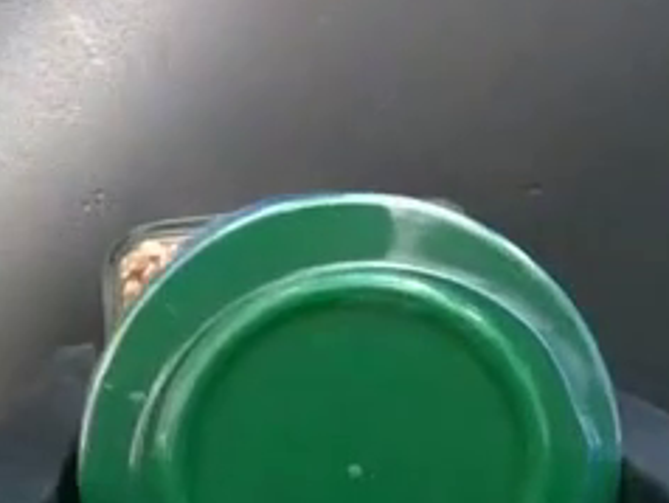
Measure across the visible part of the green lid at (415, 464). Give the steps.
Real size: about 4.4 cm
Opposite edges: (83, 453), (617, 472)
Size in pixels = sqrt((617 - 83)^2 + (472 - 453)^2) = 534 px
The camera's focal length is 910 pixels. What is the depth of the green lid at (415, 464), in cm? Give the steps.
Depth = focal length * real size / size in pixels = 910 * 4.4 / 534 = 7.5 cm
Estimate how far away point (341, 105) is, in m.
0.179
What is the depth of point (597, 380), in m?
0.075
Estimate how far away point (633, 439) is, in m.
0.078
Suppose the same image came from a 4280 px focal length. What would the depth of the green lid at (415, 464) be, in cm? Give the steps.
Depth = focal length * real size / size in pixels = 4280 * 4.4 / 534 = 35.3 cm
